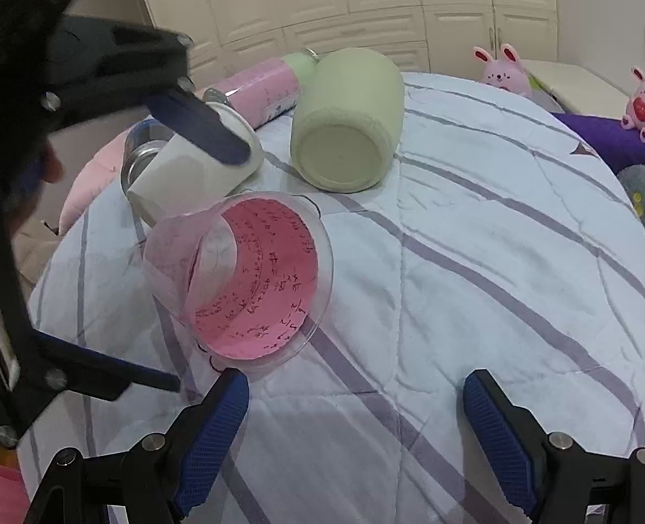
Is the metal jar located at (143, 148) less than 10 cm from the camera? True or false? False
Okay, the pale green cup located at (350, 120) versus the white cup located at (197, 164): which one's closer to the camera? The pale green cup
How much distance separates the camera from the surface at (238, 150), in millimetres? 149 mm
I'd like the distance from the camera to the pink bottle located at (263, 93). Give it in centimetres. 31 cm
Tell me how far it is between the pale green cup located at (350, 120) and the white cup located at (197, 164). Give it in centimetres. 10 cm
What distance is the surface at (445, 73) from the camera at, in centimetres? 161 cm
